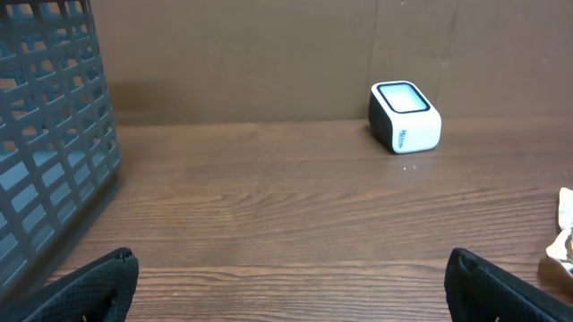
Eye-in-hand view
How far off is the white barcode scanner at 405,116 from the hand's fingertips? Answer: The gap is 44.0 cm.
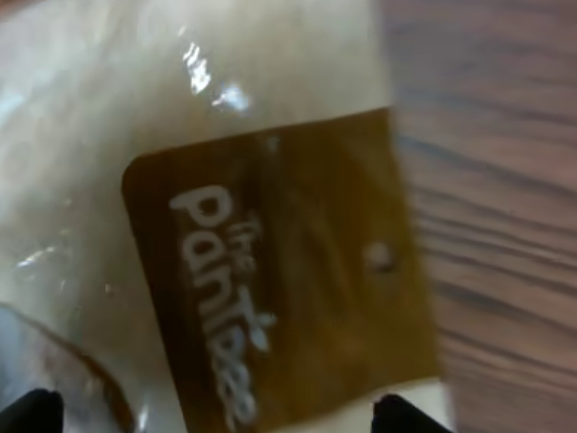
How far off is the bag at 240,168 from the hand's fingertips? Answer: The gap is 5.7 cm.
